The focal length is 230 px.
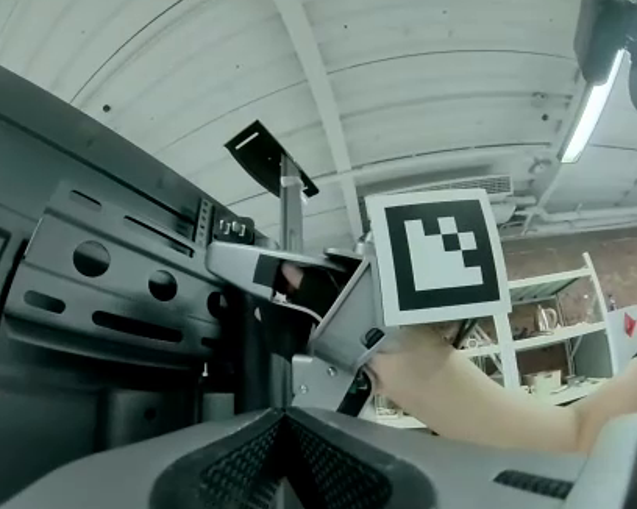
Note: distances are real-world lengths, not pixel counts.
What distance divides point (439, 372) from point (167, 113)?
1924 millimetres

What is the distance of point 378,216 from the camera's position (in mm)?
113

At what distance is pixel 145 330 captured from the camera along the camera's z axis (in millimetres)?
158

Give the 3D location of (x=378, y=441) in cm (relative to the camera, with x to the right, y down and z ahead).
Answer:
(2.3, 6.2, 6.5)

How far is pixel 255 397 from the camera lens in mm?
192

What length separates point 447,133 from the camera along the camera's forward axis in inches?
65.91

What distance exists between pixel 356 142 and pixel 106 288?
1896 mm

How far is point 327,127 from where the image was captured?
1491 millimetres

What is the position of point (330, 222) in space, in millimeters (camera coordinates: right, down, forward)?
(125, -338, 2518)

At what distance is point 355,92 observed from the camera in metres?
1.443

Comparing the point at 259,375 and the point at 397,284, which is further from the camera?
the point at 259,375

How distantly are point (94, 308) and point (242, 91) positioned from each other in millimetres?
1643

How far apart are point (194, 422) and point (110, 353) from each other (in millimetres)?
136

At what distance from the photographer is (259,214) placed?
2.296m

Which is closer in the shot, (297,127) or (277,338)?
(277,338)

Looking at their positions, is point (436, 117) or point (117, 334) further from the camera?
point (436, 117)

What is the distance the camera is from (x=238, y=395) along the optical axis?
195 millimetres
